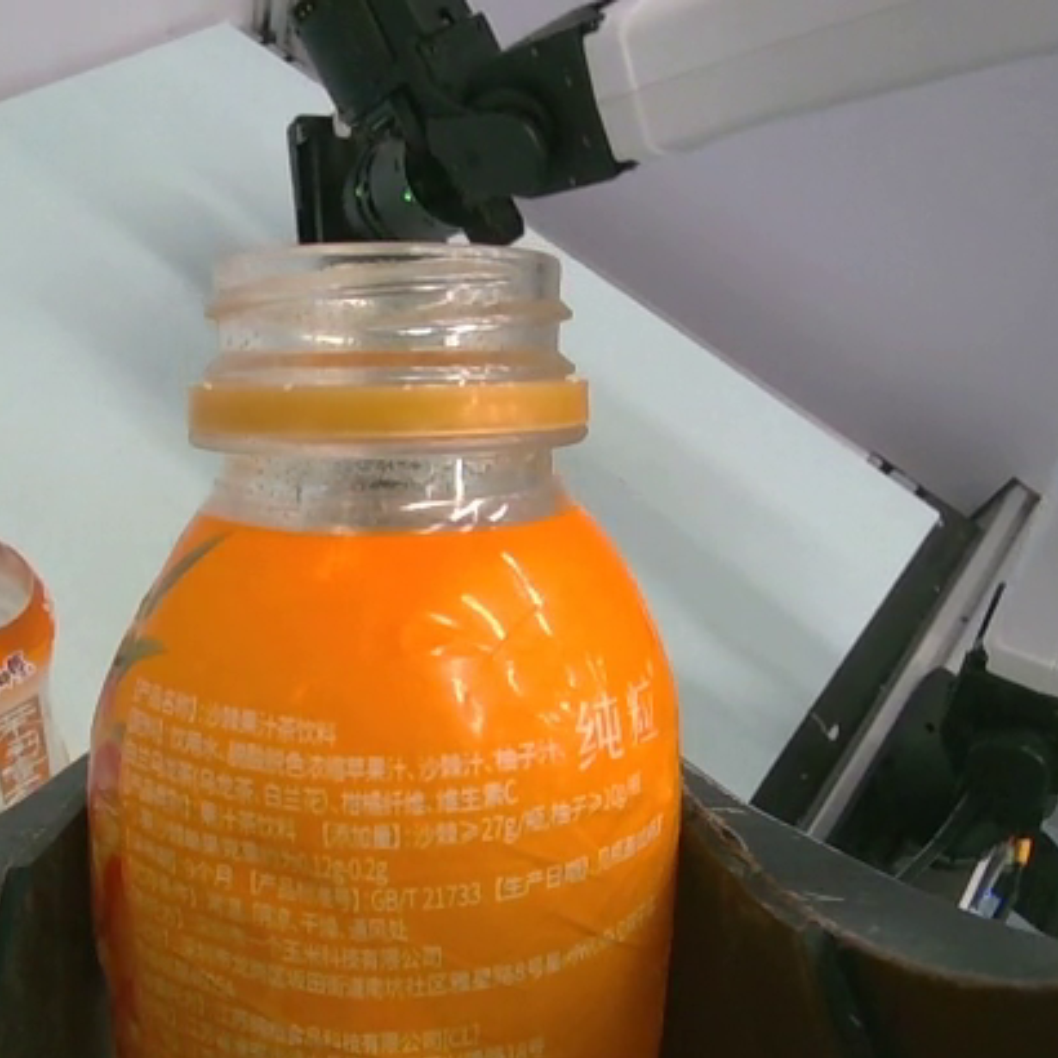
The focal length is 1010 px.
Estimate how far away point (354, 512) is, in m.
0.093
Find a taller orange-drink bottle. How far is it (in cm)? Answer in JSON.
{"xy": [385, 827], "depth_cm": 8.5}
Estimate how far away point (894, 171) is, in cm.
66.4
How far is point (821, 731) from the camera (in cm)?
58.0
